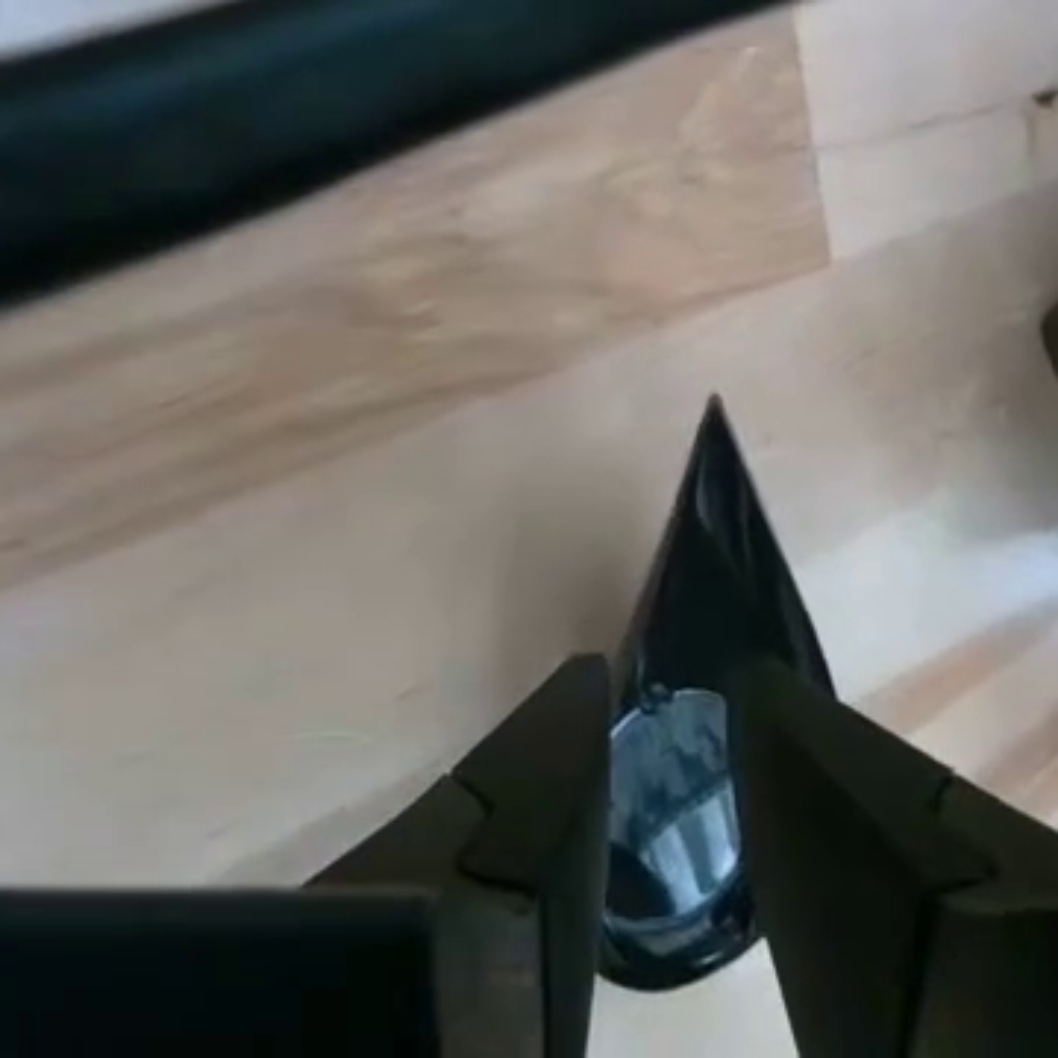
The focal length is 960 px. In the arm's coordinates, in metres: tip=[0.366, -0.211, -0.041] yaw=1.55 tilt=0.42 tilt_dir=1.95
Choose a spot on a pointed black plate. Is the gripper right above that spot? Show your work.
Pointed black plate: at (703, 636)
Going straight down, the gripper lands at: (626, 668)
Gap right in the image ≈ 0.011 m
Gap up in the image ≈ 0.003 m
Image right, in the arm's axes = (cos(yaw), sin(yaw)) = (cos(1.55), sin(1.55)) = (0.021, 1.000)
Image up, in the arm's axes = (-sin(yaw), cos(yaw)) = (-1.000, 0.021)
Move = gap right × image right + gap up × image up = 0.011 × (0.021, 1.000) + 0.003 × (-1.000, 0.021) = (-0.003, 0.011) m
New position = tip + move = (0.366, -0.211) + (-0.003, 0.011) = (0.363, -0.200) m
Distance to move = √((-0.003)² + 0.011²) = 0.011 m
Lined up (within 0.02 m)? 0.011 < 0.02, so yes
